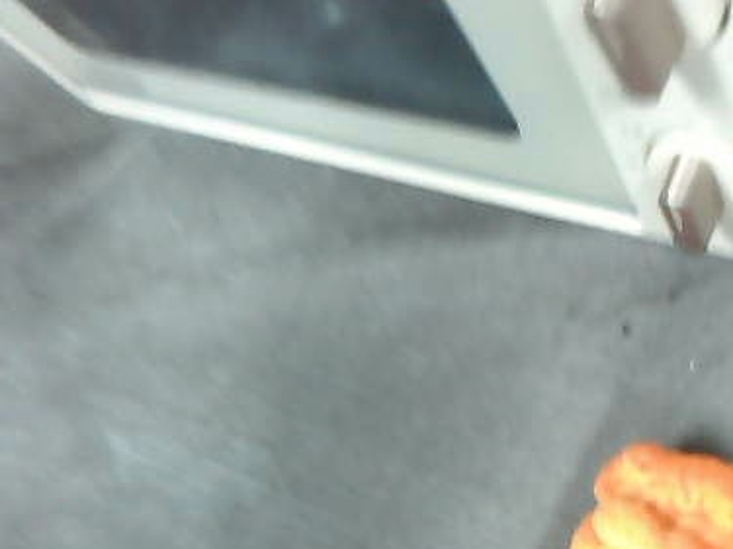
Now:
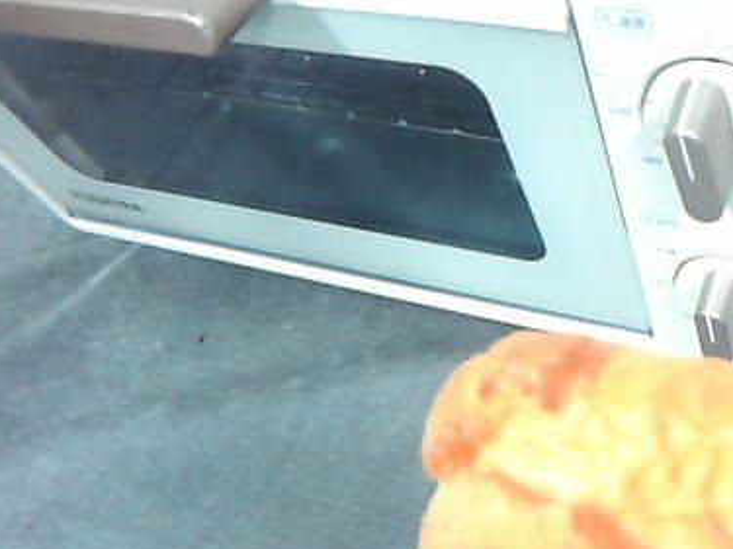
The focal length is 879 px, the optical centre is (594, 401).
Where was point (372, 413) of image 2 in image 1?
[372, 293]
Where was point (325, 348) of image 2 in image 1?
[329, 227]
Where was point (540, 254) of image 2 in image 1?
[516, 133]
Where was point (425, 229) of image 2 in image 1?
[405, 103]
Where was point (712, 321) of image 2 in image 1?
[678, 212]
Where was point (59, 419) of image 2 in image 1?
[86, 295]
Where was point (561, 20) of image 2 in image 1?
out of view
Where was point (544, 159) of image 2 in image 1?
[499, 26]
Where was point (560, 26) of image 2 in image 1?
out of view
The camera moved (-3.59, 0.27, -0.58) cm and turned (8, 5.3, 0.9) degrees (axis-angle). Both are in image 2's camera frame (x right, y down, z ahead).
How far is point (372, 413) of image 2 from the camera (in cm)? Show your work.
In image 1: (372, 293)
Lens distortion: small
With the camera's turn undone = (372, 293) rotated by (-8, -5.3, -0.9) degrees = (284, 419)
Disparity in x = 284 - 372 = -88 px
Pixels from centre = 284 - 594 = -310 px
Depth = (focal length × move right - pixels from centre × move ahead) / disparity = (879 × (-3.59) - (-310) × (-0.58)) / (-88) = (-3155.61 - 179.8) / (-88) = -3335.41 / (-88) = 37.9 cm
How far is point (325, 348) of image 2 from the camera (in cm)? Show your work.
In image 1: (329, 227)
Lens distortion: small
With the camera's turn undone = (329, 227) rotated by (-8, -5.3, -0.9) degrees = (241, 353)
Disparity in x = 241 - 325 = -84 px
Pixels from centre = 241 - 594 = -353 px
Depth = (focal length × move right - pixels from centre × move ahead) / disparity = (879 × (-3.59) - (-353) × (-0.58)) / (-84) = (-3155.61 - 204.74) / (-84) = -3360.35 / (-84) = 40.0 cm
